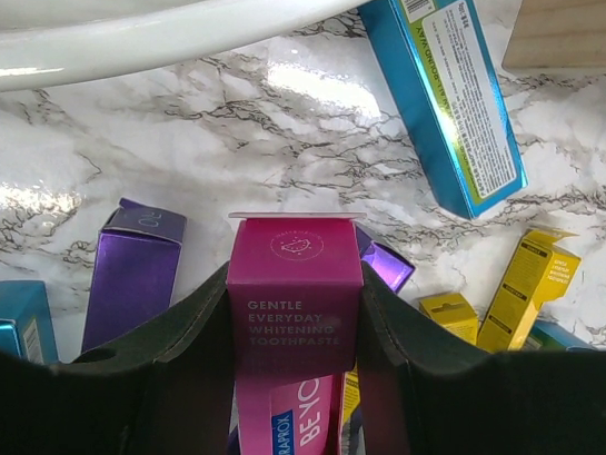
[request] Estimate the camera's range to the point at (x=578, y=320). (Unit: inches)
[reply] 16.1 in.
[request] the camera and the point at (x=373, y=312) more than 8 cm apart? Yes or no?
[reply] Yes.
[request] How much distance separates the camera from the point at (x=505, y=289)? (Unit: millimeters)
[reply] 359 mm.
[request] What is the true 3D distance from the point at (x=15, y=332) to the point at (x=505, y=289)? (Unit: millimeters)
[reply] 343 mm.
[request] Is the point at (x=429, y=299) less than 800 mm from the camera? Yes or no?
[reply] Yes.
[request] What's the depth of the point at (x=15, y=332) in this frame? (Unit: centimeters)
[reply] 22.5 cm.
